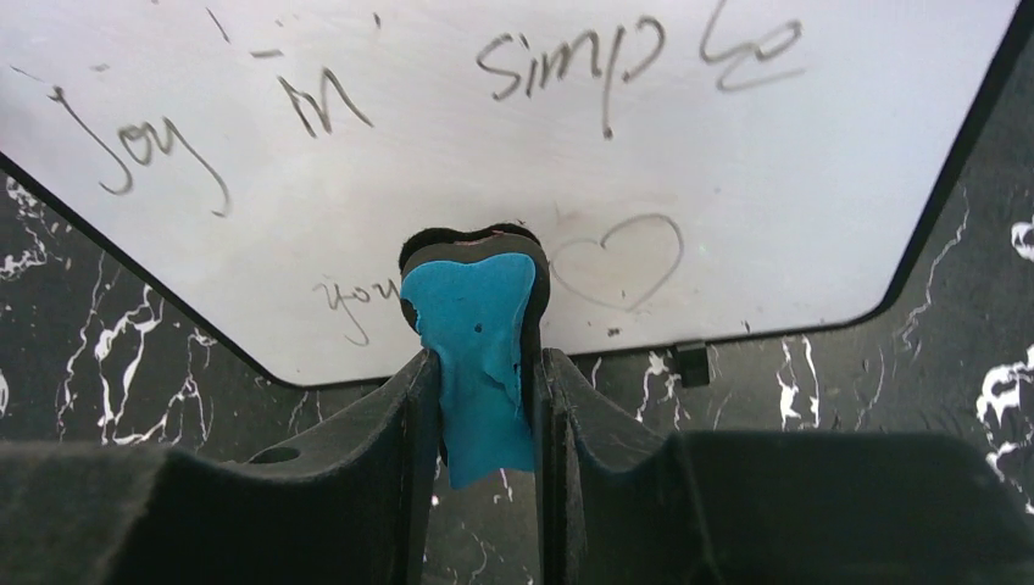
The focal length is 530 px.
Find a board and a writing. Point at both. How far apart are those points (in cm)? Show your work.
Board: pixel (709, 139), depth ≈ 15.8 cm
Writing: pixel (134, 133), depth ≈ 15.8 cm
Gap across the image ≈ 17.3 cm
Depth gap = 15.8 − 15.8 = 0.0 cm
Distance = √(gap across the image² + depth gap²) = √(17.3² + 0.0²) = 17.3 cm
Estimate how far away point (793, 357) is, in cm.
26.0
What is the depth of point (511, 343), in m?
0.127
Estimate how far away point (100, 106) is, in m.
0.151
